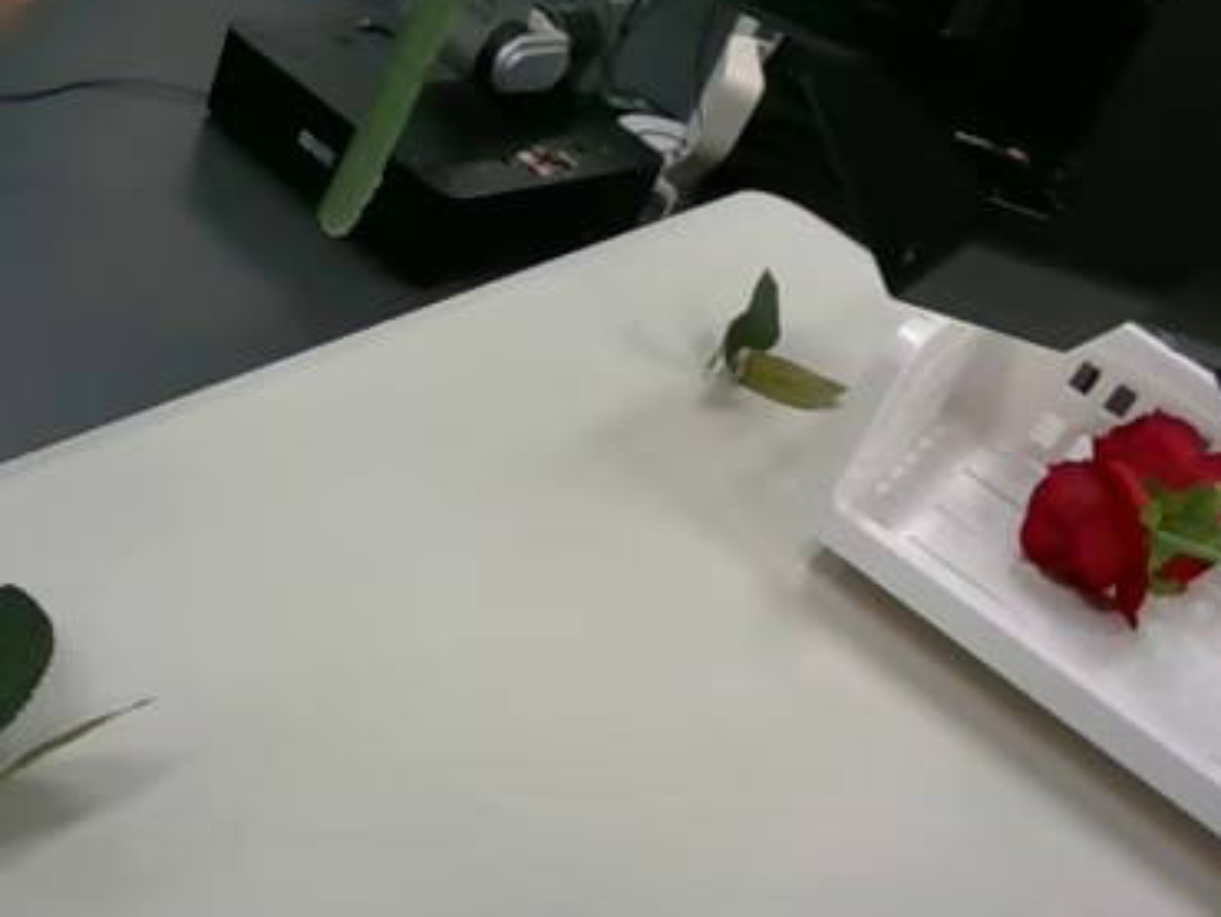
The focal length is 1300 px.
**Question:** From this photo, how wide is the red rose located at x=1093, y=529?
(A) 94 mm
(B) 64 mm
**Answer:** B

